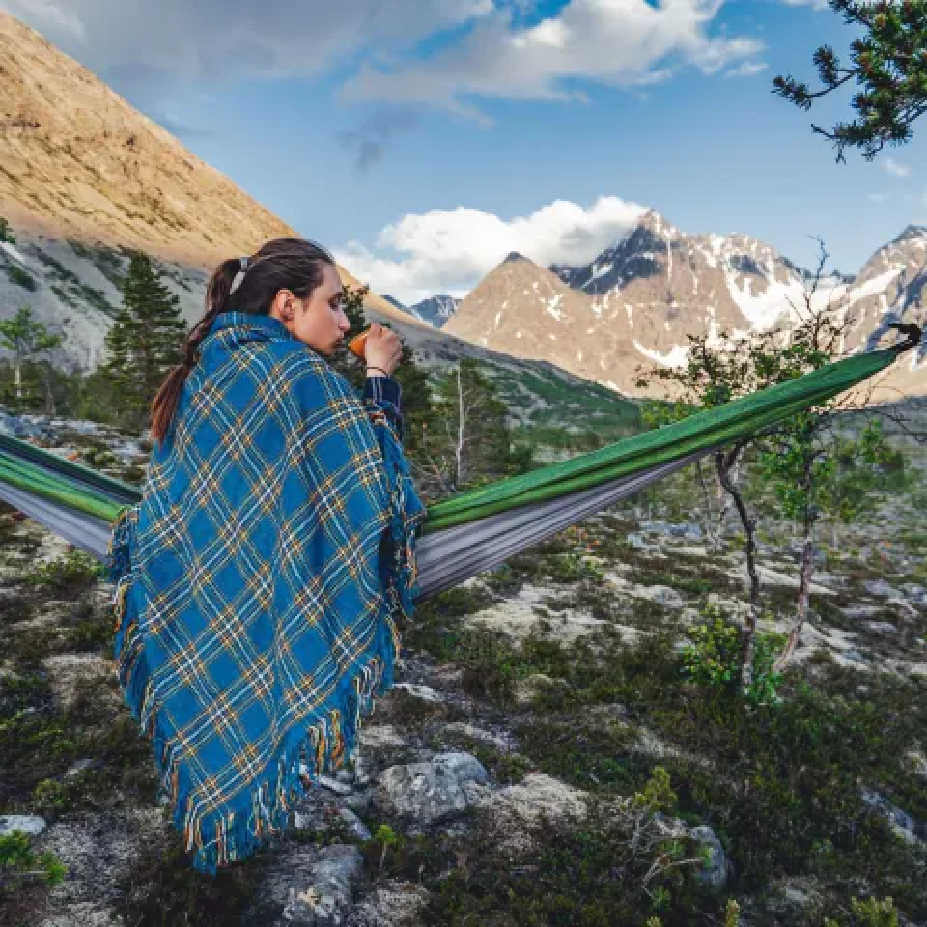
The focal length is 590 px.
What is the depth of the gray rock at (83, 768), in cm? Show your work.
Edges: (63, 776), (96, 760)
Actual span ≈ 29.2 cm
Span in pixels = √((96 - 63)² + (776 - 760)²) = 37 px
Depth = focal length × actual span / span in pixels = 590 × 29.2 / 37 = 465.6 cm
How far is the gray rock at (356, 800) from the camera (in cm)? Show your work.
Edges: (339, 802), (372, 802)
Actual span ≈ 26.0 cm
Span in pixels = 372 - 339 = 33 px
Depth = focal length × actual span / span in pixels = 590 × 26.0 / 33 = 464.8 cm
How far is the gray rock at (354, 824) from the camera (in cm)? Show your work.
Edges: (341, 807), (366, 840)
Actual span ≈ 31.2 cm
Span in pixels = √((366 - 341)² + (840 - 807)²) = 41 px
Depth = focal length × actual span / span in pixels = 590 × 31.2 / 41 = 449.0 cm
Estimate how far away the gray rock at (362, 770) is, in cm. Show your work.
Edges: (359, 751), (363, 786)
Actual span ≈ 29.5 cm
Span in pixels = √((363 - 359)² + (786 - 751)²) = 35 px
Depth = focal length × actual span / span in pixels = 590 × 29.5 / 35 = 497.3 cm
